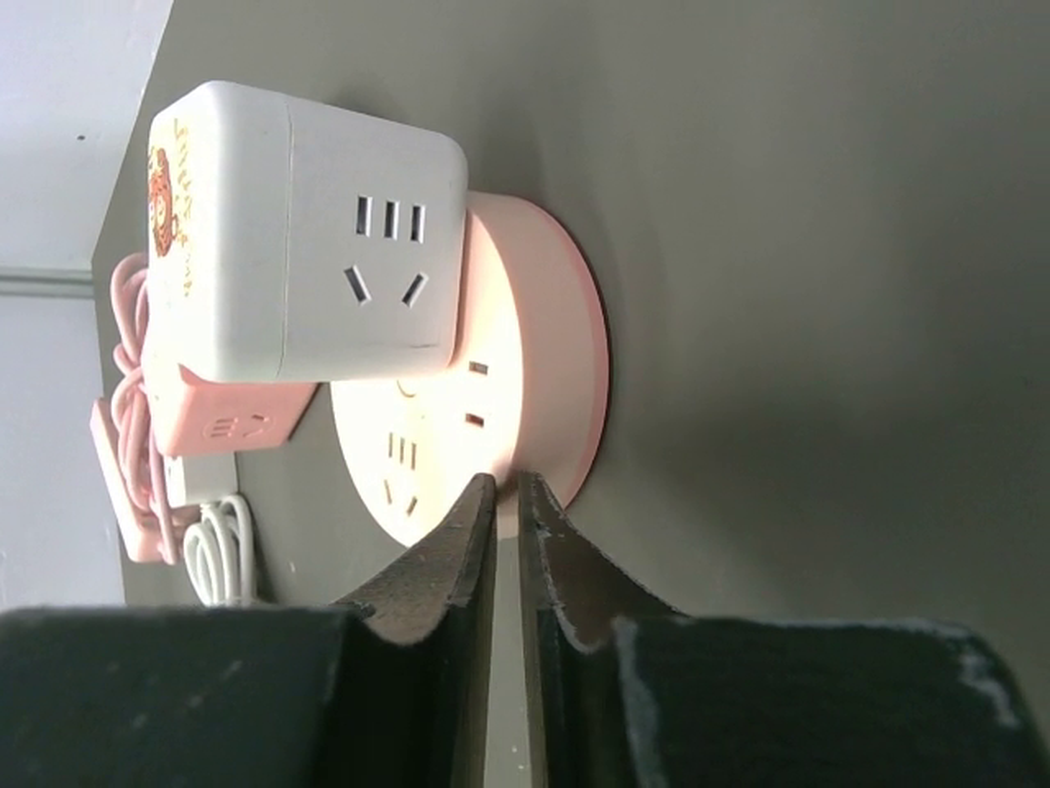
Question: Measuring horizontal pixel position from the image's left edge, is the socket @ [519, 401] farther from that edge than the plug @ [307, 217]?
Answer: yes

Question: Suppose a gust pushed the socket rightward in the camera's view. Would that bring it nearer to the plug side to side?
Answer: no

Question: If pixel rows were numbered from the bottom of the photo upward, which of the plug or the socket would sit on a lower-numbered row?
Answer: the socket

